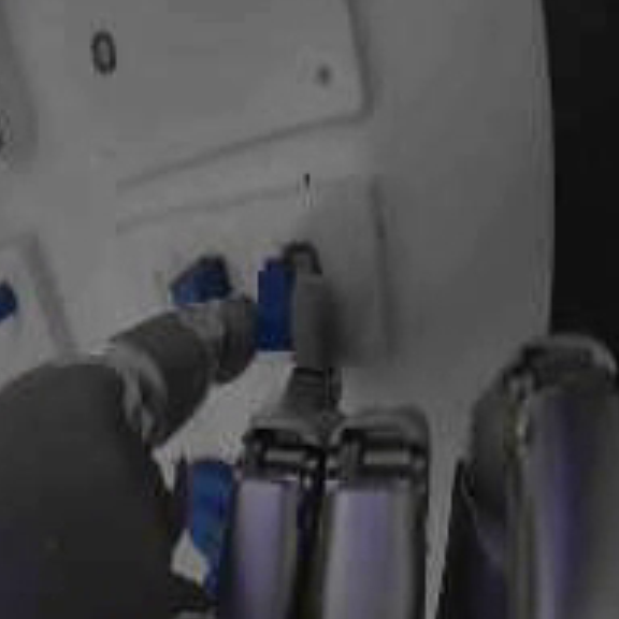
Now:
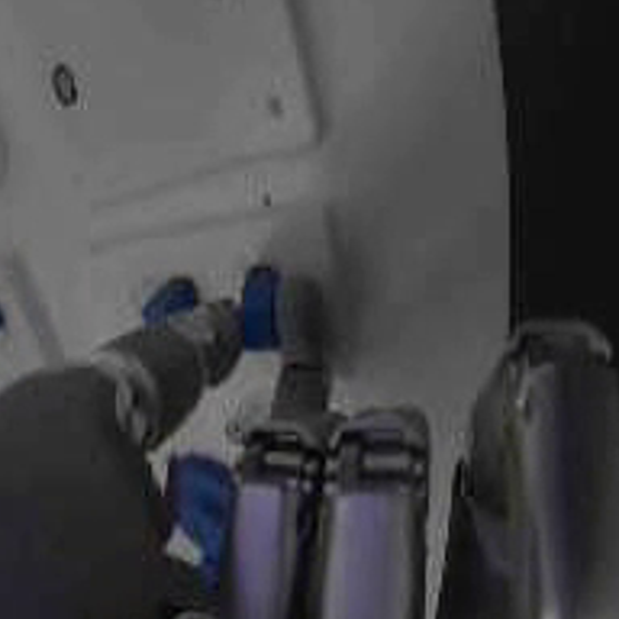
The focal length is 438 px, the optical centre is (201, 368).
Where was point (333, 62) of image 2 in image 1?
[382, 40]
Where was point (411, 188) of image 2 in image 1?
[454, 171]
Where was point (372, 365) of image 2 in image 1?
[405, 360]
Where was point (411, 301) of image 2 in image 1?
[449, 291]
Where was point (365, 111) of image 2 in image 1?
[412, 90]
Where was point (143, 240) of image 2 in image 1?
[173, 217]
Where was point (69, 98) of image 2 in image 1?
[107, 66]
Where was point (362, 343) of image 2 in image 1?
[396, 335]
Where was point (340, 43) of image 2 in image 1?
[389, 21]
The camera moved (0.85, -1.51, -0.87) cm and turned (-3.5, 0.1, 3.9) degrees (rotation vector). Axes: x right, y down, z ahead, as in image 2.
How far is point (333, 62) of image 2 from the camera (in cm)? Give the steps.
In image 1: (382, 40)
Lens distortion: too large to triangulate
Depth by eye: about 10.9 cm
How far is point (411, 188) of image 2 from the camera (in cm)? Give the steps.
In image 1: (454, 171)
Lens distortion: too large to triangulate
Depth by eye: about 11.5 cm
